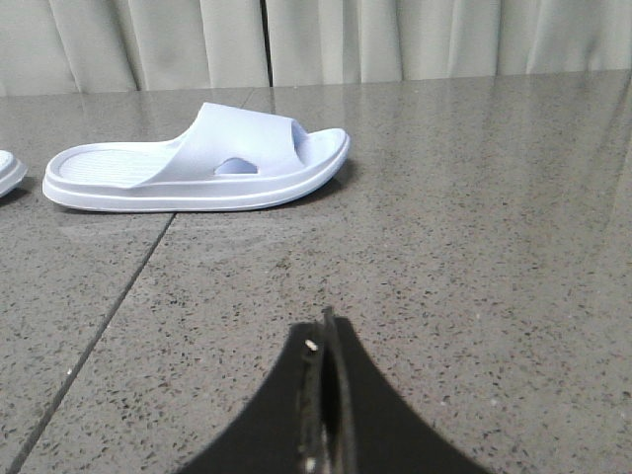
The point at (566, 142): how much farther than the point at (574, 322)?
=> 21.3 cm
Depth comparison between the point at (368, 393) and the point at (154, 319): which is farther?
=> the point at (154, 319)
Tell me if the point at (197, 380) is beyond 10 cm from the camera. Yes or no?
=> yes
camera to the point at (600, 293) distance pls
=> 25.1 cm
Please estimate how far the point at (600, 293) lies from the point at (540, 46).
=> 54.8 cm
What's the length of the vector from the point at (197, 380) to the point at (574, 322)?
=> 17.7 cm
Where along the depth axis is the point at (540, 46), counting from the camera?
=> 68.7 cm
